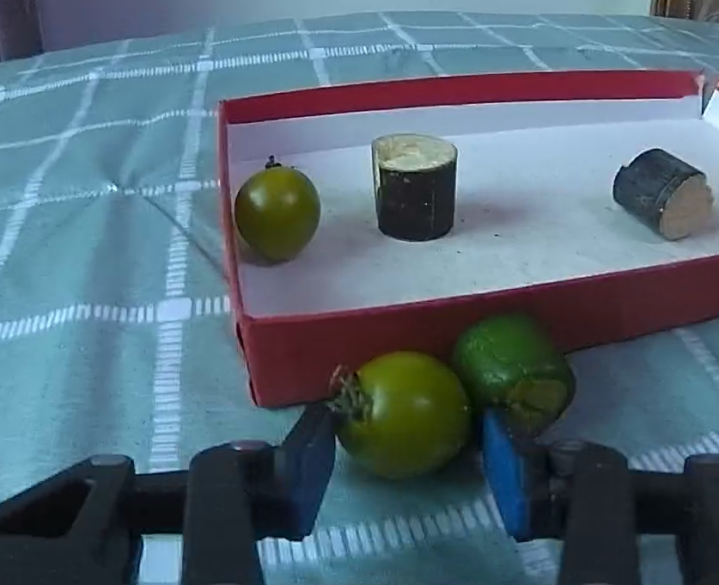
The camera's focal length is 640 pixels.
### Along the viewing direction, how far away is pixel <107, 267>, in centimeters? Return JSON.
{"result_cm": 25.4}

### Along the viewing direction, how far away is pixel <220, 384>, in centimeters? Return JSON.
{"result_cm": 20.0}

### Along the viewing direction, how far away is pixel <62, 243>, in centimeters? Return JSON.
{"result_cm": 27.2}

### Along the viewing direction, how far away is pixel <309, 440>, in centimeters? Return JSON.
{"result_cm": 12.1}

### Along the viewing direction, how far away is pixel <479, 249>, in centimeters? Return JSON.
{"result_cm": 25.7}

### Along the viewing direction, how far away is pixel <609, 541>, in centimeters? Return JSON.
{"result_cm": 7.1}

